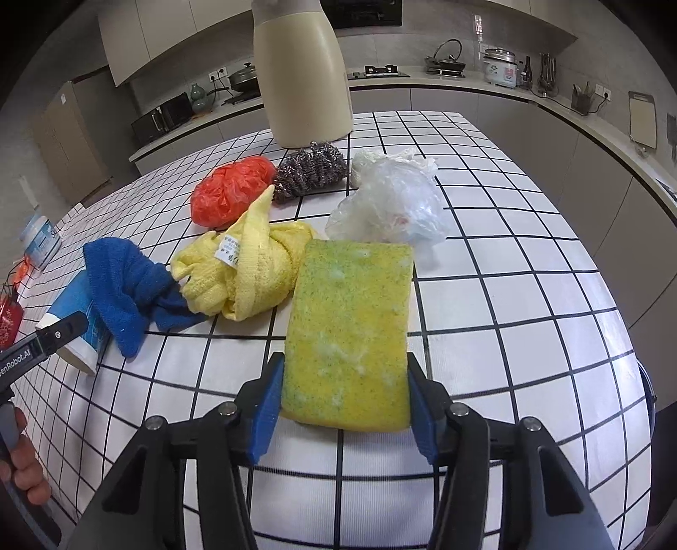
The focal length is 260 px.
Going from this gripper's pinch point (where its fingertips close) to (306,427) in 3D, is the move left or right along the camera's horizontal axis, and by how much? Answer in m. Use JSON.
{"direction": "left", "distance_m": 0.018}

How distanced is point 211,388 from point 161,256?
179 mm

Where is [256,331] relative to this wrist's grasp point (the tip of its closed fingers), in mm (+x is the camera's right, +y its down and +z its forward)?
(-54, -11, 27)

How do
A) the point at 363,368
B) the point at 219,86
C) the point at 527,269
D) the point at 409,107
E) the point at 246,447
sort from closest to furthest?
the point at 246,447
the point at 363,368
the point at 527,269
the point at 409,107
the point at 219,86

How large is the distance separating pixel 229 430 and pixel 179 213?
314mm

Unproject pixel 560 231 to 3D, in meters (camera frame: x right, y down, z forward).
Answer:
(0.202, -0.054, 0.170)

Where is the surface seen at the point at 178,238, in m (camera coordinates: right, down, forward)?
(-0.182, -0.058, 0.245)

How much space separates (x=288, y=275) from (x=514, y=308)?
14.4 centimetres

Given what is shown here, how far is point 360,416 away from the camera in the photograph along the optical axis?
3.79 inches

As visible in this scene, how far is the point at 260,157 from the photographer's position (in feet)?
0.812

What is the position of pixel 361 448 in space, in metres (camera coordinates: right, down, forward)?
(0.010, 0.075, 0.107)

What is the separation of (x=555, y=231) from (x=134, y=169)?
98.97 inches

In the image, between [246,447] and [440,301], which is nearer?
[246,447]

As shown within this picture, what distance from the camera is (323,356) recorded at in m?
0.111

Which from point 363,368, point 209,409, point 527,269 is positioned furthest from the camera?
point 527,269

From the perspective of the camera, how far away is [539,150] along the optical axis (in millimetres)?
1124

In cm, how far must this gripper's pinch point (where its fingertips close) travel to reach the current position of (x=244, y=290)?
6.5

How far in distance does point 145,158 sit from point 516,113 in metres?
2.711

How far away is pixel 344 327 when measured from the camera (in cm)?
11.7

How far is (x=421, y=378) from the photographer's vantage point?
0.094 meters

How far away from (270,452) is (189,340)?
99mm

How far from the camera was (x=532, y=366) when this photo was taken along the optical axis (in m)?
0.113

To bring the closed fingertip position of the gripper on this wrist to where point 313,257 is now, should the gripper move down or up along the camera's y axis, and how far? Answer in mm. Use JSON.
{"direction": "up", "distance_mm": 54}

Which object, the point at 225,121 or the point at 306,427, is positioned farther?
the point at 225,121

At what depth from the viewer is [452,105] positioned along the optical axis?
1163 mm

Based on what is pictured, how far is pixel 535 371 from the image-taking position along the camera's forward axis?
11.0 cm

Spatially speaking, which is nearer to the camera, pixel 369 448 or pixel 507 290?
pixel 369 448
